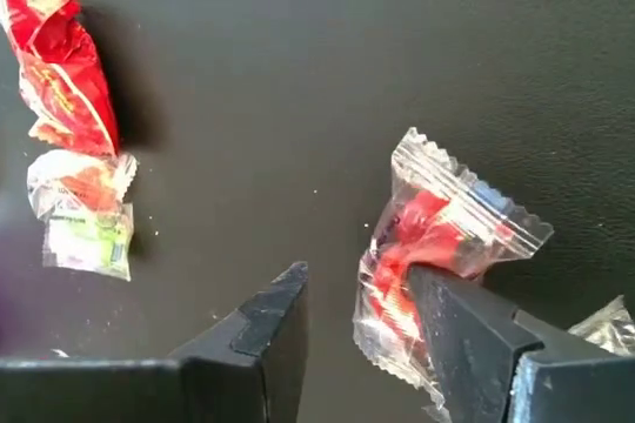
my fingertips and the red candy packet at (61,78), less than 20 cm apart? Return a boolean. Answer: True
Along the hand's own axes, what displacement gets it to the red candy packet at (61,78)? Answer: Left by 11.5 cm, then up by 5.3 cm, then forward by 5.6 cm
